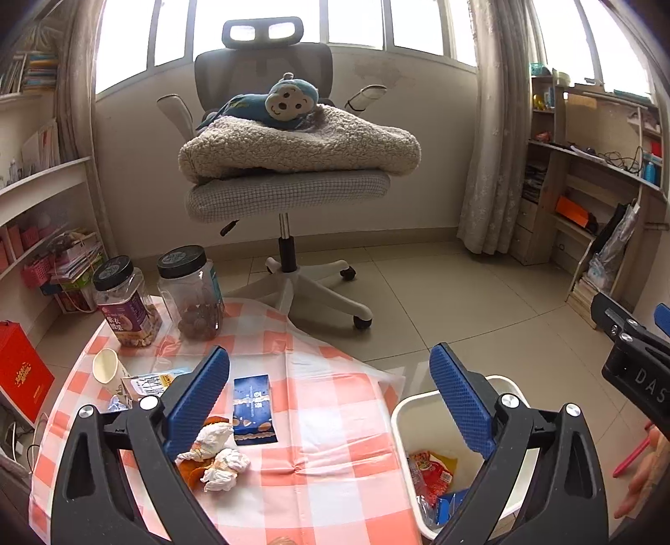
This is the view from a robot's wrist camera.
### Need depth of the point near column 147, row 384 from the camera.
27.5 cm

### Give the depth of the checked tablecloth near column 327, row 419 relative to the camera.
31.3 cm

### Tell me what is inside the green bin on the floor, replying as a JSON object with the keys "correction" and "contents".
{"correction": "The bin is white, not green.", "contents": "a red and yellow wrapper and some blue packaging"}

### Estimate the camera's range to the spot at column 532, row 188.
103.2 cm

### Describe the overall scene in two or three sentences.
A gripper with blue pads reaches into a bright room, over a low surface with a checked cloth that holds jars, a paper cup, packets and crumpled tissues. A white bin with some wrappers in it stands to the right. Behind them is an office chair with a fleecy item and a soft toy on its seat, with shelves and curtains on both sides.

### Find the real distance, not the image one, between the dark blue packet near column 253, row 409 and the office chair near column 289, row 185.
39.4 cm

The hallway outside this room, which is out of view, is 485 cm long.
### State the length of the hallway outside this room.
485 cm

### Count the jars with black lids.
Two jars

